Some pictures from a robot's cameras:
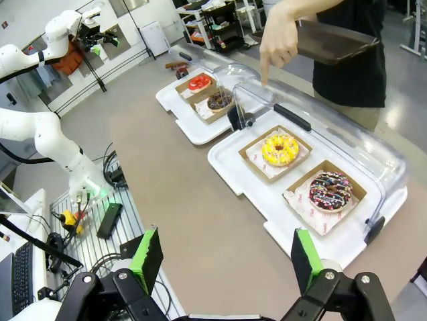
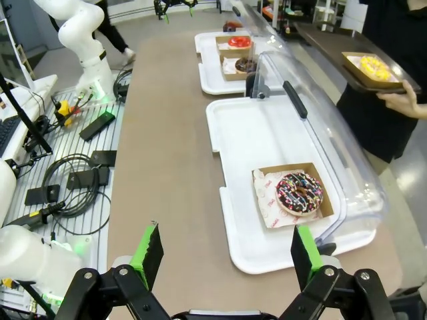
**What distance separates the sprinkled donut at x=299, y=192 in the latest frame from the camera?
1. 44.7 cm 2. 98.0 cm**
1. 44.7 cm

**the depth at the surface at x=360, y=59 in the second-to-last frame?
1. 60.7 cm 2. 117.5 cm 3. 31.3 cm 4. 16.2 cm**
1. 60.7 cm

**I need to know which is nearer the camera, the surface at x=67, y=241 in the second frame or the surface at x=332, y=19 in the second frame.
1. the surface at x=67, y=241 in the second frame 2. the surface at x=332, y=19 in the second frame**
1. the surface at x=67, y=241 in the second frame

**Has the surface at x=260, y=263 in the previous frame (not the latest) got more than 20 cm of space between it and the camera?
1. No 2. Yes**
2. Yes

